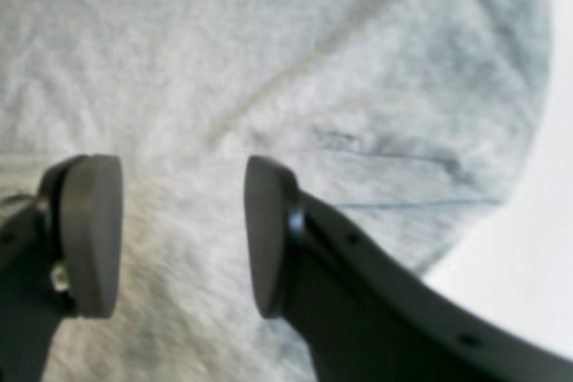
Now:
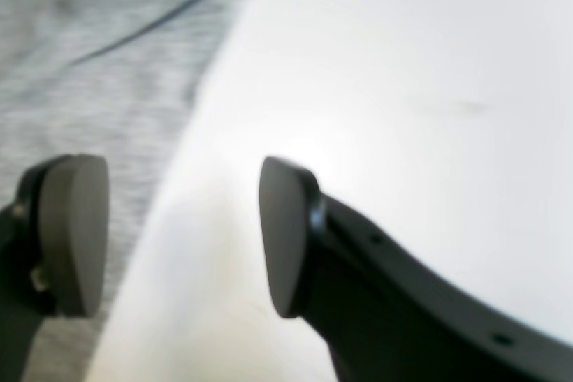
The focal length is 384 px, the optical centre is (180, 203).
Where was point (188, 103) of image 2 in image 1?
hidden
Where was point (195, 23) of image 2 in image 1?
[412, 228]
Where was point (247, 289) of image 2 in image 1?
out of view
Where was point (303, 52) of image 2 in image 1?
[522, 307]
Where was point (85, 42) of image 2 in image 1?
hidden
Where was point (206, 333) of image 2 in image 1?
out of view
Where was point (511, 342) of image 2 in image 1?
on the gripper
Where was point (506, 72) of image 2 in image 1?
out of view
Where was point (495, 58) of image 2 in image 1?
out of view
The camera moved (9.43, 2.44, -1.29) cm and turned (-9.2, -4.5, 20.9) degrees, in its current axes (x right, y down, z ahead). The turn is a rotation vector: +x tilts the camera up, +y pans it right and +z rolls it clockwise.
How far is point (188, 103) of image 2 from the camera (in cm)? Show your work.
In image 1: hidden, so can't triangulate
Depth by eye: about 16.3 cm
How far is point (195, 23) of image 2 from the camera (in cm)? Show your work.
In image 1: (412, 228)
Lens distortion: small
Without the rotation = (412, 228) rotated by (9.2, 4.5, -20.9) degrees = (442, 70)
Shift in x = 442 - 195 = 247 px
Pixels from centre = 442 - 180 = 262 px
Depth = (focal length * move right - pixels from centre * move ahead) / shift = (384 * 9.43 - 262 * (-1.29)) / 247 = (3621.12 - (-337.98)) / 247 = 3959.1 / 247 = 16.0 cm
